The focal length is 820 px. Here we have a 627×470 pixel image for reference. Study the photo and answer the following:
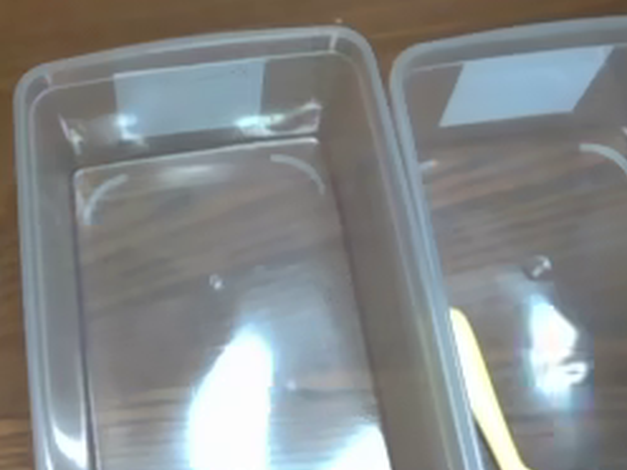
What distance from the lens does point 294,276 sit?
1.596 ft

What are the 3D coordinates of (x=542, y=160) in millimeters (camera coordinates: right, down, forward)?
(137, -45, 531)

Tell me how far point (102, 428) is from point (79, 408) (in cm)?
1.7

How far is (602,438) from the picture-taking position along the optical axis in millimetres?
469

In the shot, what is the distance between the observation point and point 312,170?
0.513 metres

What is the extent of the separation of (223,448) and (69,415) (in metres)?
0.088

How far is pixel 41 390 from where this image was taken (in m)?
0.356

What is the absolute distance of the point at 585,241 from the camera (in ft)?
1.686

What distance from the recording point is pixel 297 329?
475 millimetres

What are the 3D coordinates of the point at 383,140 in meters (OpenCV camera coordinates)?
(0.033, -0.047, 0.422)

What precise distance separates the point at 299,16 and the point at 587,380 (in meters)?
0.288

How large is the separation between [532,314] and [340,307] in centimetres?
11.0

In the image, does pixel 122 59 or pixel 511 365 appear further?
pixel 511 365

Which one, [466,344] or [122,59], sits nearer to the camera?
[122,59]

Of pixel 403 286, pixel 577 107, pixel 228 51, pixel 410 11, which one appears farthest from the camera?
pixel 410 11

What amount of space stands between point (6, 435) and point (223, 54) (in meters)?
0.239

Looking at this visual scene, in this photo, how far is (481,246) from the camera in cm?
50.5

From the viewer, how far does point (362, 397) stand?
464mm

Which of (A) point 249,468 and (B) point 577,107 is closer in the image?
(A) point 249,468

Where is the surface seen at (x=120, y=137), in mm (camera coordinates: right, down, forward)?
(-115, -57, 477)

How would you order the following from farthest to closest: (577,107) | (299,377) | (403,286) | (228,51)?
(577,107) → (299,377) → (228,51) → (403,286)

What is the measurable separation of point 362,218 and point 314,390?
0.108m

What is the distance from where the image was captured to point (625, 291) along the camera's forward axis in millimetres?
505
